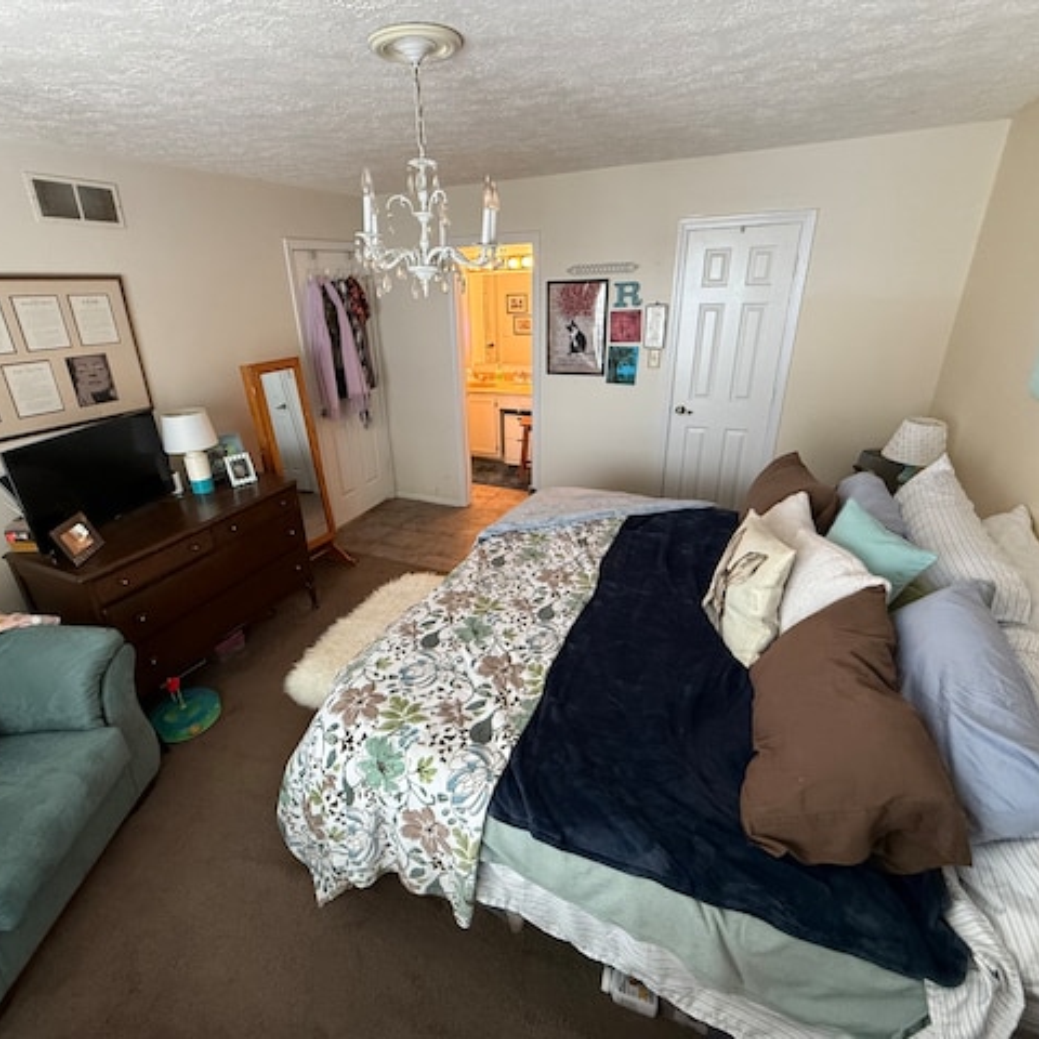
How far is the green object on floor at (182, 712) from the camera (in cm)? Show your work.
Endpoints: (153, 727), (221, 702)
Actual size ~ 31.6 cm
Apparent size = sqrt((221 - 153)**2 + (727 - 702)**2) = 72 px
Focal length ~ 530 px
Depth = focal length * actual size / apparent size = 530 * 31.6 / 72 = 232.6 cm
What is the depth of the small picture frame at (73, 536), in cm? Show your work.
Endpoints: (63, 521), (91, 557)
Actual size ~ 17.7 cm
Apparent size = sqrt((91 - 63)**2 + (557 - 521)**2) = 46 px
Depth = focal length * actual size / apparent size = 530 * 17.7 / 46 = 203.9 cm
